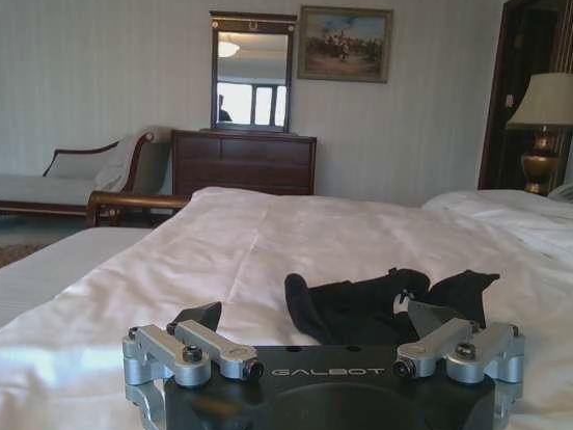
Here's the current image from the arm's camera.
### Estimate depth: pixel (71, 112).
about 3.72 m

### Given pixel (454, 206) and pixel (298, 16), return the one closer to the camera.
pixel (454, 206)

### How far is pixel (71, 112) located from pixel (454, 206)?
about 3.46 m

